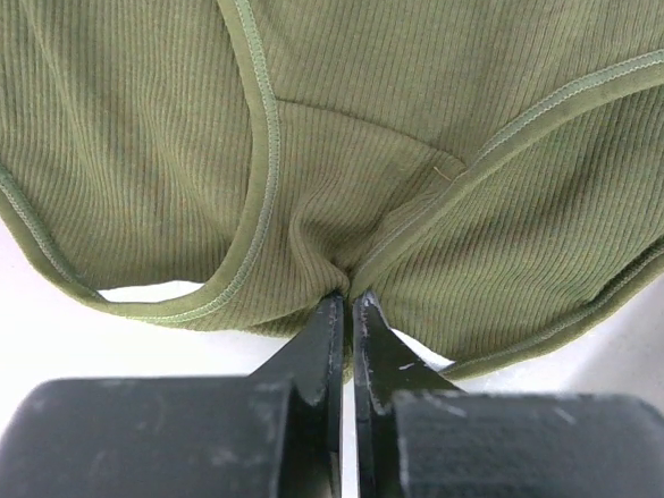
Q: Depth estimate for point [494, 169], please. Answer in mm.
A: 126 millimetres
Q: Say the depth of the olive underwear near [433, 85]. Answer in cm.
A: 12.6 centimetres
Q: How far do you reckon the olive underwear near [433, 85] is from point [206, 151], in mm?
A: 70 millimetres
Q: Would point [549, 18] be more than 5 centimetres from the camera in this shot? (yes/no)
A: yes
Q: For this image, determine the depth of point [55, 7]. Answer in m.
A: 0.122 metres
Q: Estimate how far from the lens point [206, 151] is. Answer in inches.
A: 5.3 inches
